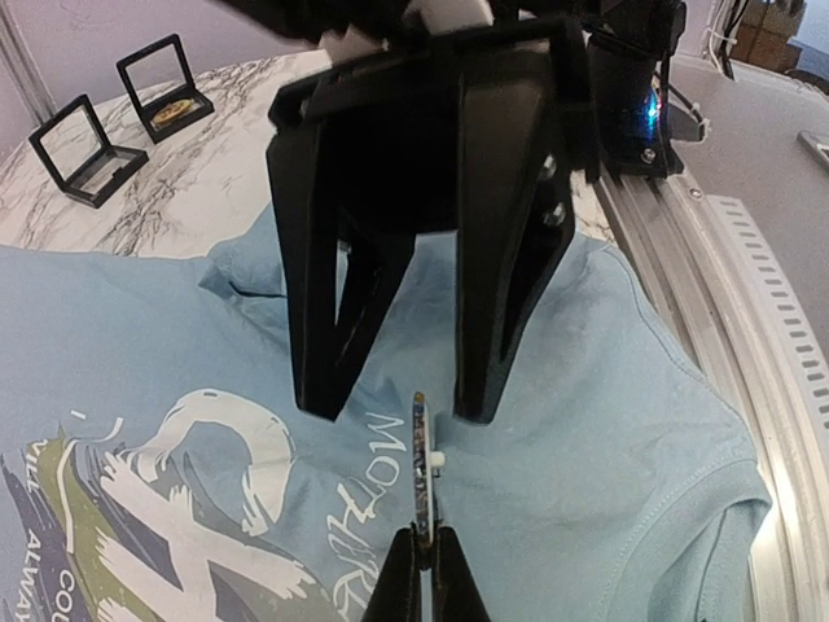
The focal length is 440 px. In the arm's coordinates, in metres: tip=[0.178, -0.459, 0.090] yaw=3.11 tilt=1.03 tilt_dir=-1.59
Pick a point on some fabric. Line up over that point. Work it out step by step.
Fabric: pixel (171, 491)
Going straight down, the gripper lands at: (432, 562)
Offset right in the picture: about -0.121 m
Offset up in the picture: about 0.022 m
Picture right, in the arm's axes = (cos(yaw), sin(yaw)) = (cos(3.11), sin(3.11)) = (-1.000, 0.032)
Picture up, in the arm's axes = (-sin(yaw), cos(yaw)) = (-0.032, -1.000)
Move = offset right * picture right + offset up * picture up = -0.121 * (-1.000, 0.032) + 0.022 * (-0.032, -1.000) = (0.120, -0.026) m
New position = tip + move = (0.178, -0.459) + (0.120, -0.026) = (0.298, -0.485) m
Length of the move = sqrt(0.120^2 + (-0.026)^2) = 0.123 m
Already lined up (within 0.02 m)? 0.123 >= 0.02, so no
